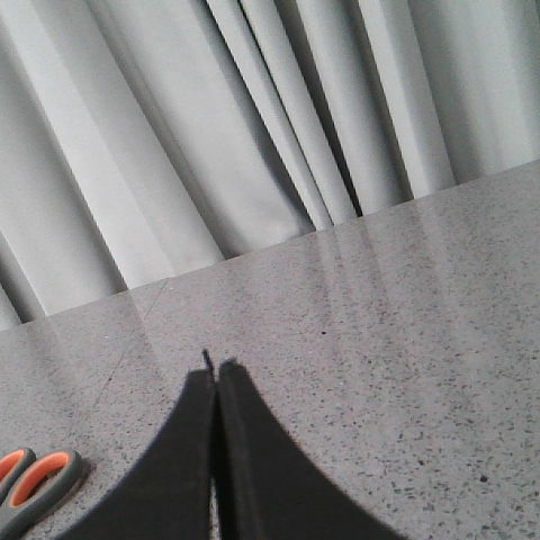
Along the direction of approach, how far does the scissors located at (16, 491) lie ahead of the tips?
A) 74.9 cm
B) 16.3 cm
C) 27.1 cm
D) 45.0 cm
B) 16.3 cm
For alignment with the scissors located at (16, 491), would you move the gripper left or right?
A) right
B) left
B) left
